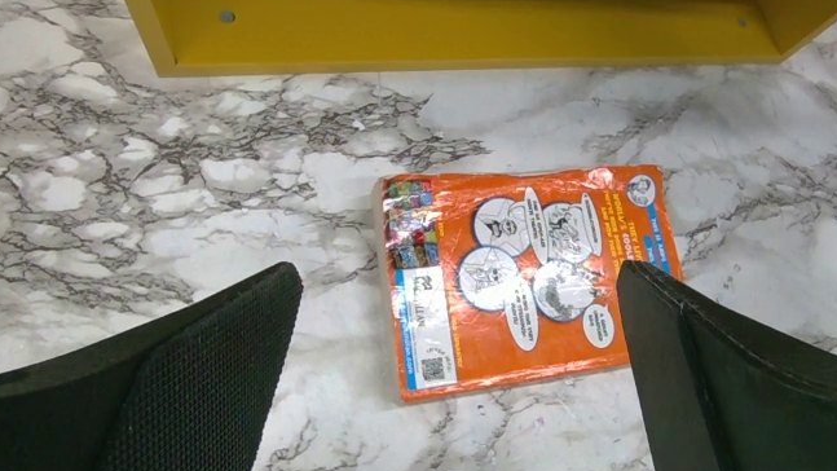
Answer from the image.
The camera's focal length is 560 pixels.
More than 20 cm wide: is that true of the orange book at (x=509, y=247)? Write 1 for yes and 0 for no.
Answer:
0
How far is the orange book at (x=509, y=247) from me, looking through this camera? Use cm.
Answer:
Roughly 34.7 cm
